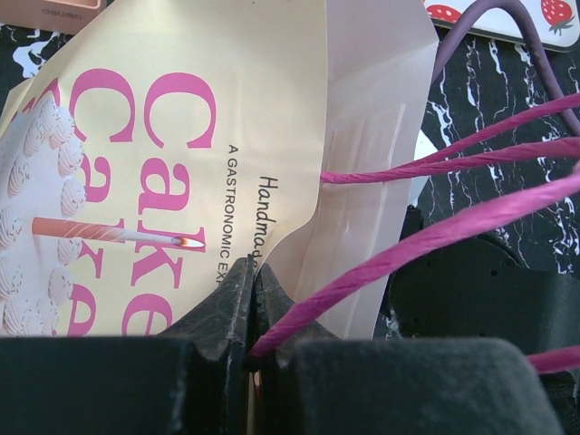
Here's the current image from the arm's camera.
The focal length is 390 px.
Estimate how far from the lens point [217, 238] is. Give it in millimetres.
~155 millimeters
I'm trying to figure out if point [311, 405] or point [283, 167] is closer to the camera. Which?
point [311, 405]
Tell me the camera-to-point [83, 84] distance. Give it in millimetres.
~144 millimeters
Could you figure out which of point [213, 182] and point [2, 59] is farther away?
point [2, 59]
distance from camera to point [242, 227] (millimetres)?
~154 millimeters
